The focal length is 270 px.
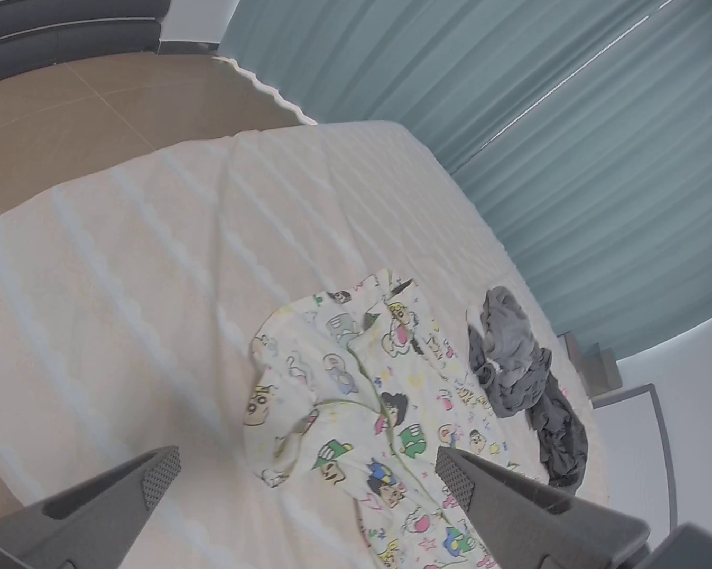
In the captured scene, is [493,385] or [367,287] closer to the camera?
[367,287]

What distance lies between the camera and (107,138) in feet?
2.196

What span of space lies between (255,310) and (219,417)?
11.7cm

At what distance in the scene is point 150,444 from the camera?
0.464 feet

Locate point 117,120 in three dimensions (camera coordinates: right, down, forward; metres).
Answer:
(-0.872, -0.674, 0.727)

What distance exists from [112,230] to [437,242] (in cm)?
65.7

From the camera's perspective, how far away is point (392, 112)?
1.375 meters

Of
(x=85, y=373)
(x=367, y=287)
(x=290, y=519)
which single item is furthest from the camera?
(x=367, y=287)

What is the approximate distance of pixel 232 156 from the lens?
37.4cm

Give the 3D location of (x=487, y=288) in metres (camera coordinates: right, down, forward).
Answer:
(0.385, 0.007, 0.783)

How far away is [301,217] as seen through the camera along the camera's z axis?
15.71 inches

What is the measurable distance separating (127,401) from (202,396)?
0.061 m

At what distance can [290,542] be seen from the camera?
0.167 metres

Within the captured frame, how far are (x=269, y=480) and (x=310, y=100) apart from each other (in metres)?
1.854

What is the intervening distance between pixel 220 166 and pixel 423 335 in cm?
40.8

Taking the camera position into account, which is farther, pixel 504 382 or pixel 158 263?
pixel 504 382

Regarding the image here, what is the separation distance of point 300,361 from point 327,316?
75 millimetres

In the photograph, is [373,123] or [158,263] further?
[373,123]

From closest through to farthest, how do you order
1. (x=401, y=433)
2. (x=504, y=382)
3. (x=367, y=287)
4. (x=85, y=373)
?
1. (x=85, y=373)
2. (x=401, y=433)
3. (x=367, y=287)
4. (x=504, y=382)

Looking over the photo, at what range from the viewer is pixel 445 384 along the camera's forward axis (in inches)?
16.74

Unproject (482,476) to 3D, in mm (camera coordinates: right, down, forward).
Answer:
(39, 53, 66)

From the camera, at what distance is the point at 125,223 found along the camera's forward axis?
0.709ft

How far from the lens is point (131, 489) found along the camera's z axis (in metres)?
0.046
